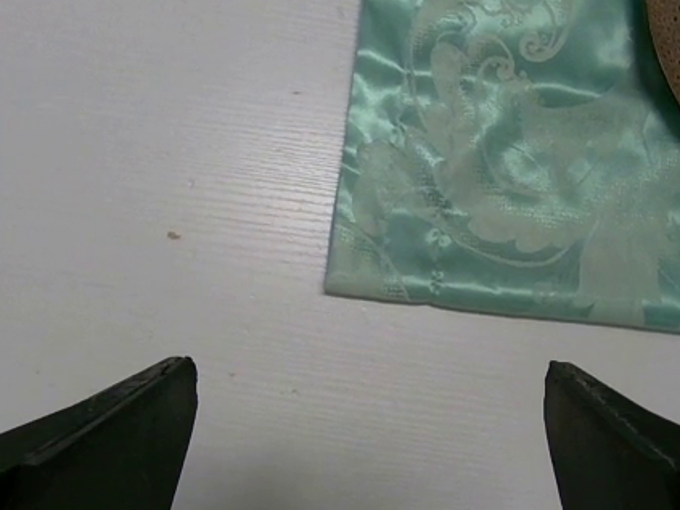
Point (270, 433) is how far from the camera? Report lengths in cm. About 33.3 cm.
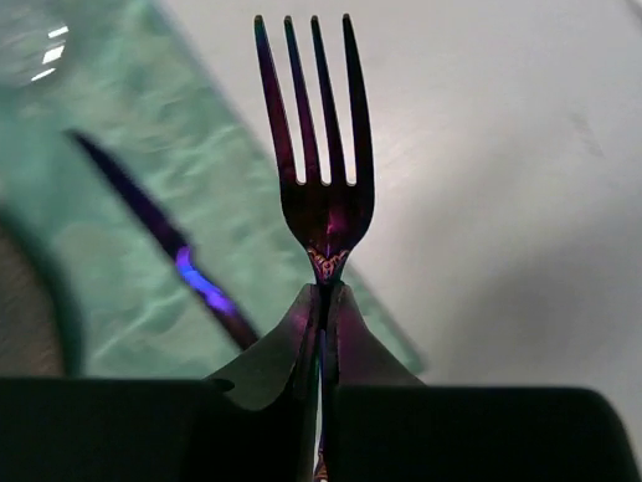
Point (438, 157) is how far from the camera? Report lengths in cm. About 27.8 cm.
